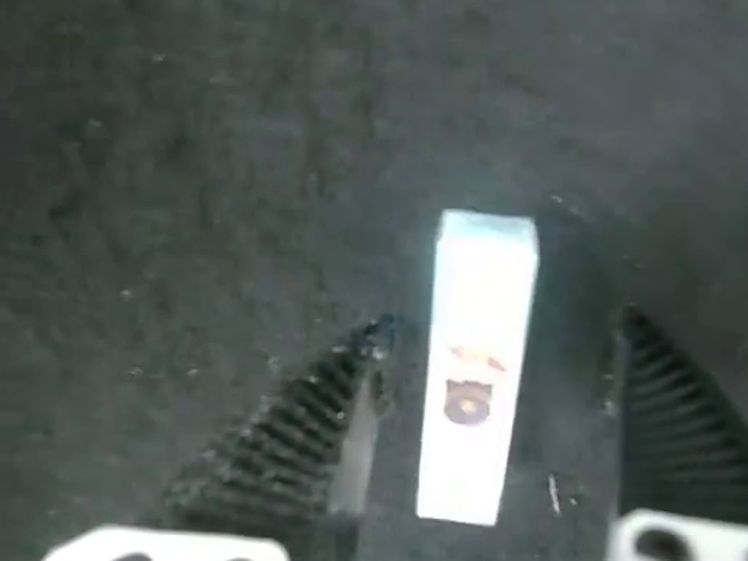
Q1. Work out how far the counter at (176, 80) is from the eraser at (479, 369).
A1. Roughly 7.3 cm in a straight line.

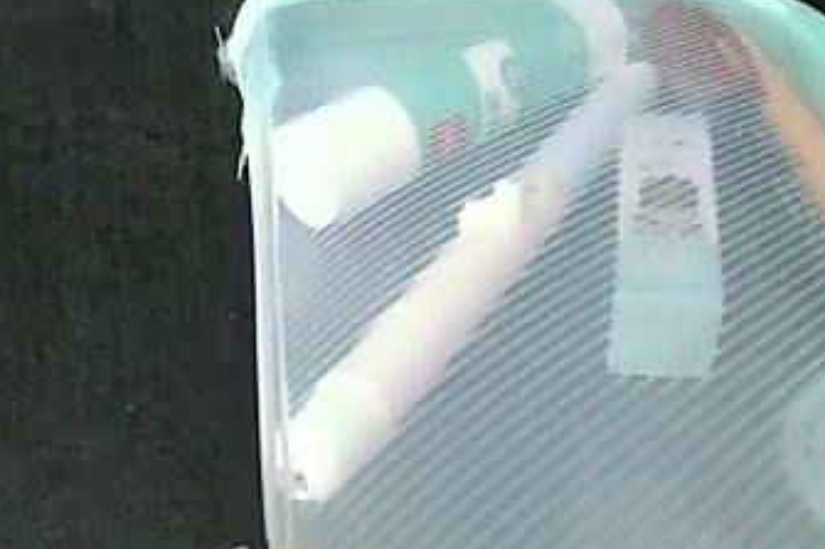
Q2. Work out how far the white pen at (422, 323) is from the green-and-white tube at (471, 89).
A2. Roughly 5.8 cm in a straight line.

